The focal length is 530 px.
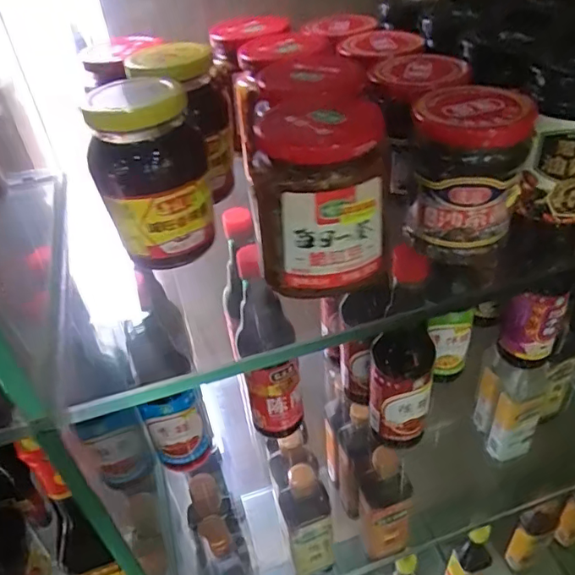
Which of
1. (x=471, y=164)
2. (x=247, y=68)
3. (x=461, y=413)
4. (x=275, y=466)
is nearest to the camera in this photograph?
(x=471, y=164)

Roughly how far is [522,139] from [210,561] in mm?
650

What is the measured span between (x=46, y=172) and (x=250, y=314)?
0.728 feet

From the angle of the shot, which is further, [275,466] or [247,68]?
[275,466]

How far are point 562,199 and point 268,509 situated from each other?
75.7 centimetres

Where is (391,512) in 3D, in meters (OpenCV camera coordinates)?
(0.133, 0.289, 0.680)

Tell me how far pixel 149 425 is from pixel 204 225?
0.261 m

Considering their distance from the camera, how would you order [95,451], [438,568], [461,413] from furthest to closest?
[461,413]
[438,568]
[95,451]

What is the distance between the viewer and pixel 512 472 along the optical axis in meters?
1.006

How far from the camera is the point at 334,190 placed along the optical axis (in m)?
0.266

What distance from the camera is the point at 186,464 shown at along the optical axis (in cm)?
56.8

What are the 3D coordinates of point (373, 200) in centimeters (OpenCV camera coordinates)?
(4.5, -4.6, 27.8)

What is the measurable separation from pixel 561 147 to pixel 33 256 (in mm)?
425

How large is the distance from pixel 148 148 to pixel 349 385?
396mm

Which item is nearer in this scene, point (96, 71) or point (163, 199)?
point (163, 199)

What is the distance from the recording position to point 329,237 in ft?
0.915

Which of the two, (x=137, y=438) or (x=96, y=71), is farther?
(x=137, y=438)

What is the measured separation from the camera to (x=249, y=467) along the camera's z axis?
0.855m

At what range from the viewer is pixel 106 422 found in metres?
0.504

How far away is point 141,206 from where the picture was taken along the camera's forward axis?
1.019ft

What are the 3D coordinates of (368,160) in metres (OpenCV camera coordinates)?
(0.041, -0.064, 0.267)

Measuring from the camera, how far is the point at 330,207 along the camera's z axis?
0.882 ft

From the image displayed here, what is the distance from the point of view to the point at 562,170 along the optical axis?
315 mm
